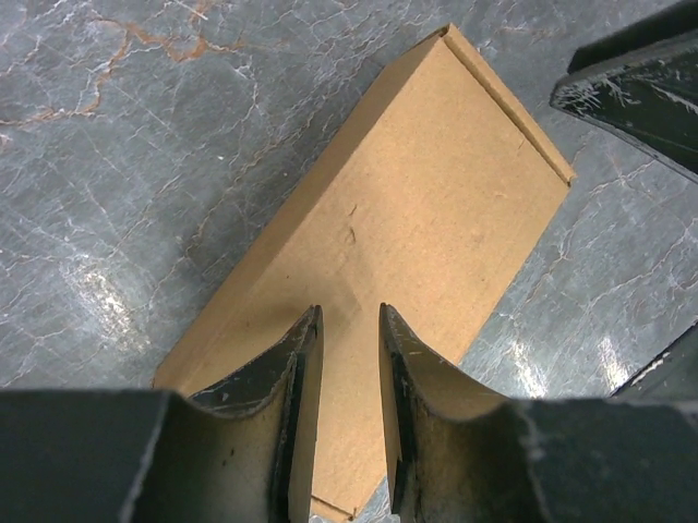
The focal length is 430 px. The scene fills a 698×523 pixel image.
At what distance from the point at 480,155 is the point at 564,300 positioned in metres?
0.146

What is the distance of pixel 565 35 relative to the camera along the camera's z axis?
250mm

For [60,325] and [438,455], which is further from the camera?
[60,325]

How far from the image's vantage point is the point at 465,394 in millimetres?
76

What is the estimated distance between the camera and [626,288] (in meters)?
0.294

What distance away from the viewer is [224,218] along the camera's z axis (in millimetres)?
190

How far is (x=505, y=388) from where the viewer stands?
0.862 feet

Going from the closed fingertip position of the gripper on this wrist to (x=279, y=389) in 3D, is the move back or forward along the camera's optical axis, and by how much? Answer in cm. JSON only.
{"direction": "back", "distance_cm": 6.9}

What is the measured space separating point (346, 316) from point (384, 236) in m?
0.033

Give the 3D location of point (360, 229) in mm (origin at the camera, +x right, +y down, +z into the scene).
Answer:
(2, -12, 158)

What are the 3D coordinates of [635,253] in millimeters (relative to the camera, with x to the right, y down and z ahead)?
(194, -6, 293)

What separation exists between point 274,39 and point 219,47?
24 mm

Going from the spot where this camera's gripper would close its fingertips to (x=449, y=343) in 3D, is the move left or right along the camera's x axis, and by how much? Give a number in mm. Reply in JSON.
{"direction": "right", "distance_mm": 42}

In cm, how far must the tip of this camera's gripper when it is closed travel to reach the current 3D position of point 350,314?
1.1

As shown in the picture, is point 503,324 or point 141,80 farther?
point 503,324

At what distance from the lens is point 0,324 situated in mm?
163

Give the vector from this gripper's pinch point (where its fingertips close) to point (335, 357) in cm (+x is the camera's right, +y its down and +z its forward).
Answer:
(-0.5, 1.6, 1.1)

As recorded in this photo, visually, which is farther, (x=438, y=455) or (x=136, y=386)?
(x=136, y=386)

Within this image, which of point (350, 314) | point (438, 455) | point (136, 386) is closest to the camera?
point (438, 455)

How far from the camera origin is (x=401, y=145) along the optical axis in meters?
0.160

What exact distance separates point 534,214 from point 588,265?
0.387ft

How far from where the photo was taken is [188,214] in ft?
0.602

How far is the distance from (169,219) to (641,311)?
0.314 m

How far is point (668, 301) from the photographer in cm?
31.3

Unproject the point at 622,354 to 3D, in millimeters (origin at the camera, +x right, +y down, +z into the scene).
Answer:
(189, 65, 300)

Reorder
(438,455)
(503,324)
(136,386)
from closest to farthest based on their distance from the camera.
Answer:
(438,455), (136,386), (503,324)

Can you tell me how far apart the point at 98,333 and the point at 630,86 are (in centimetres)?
24.2
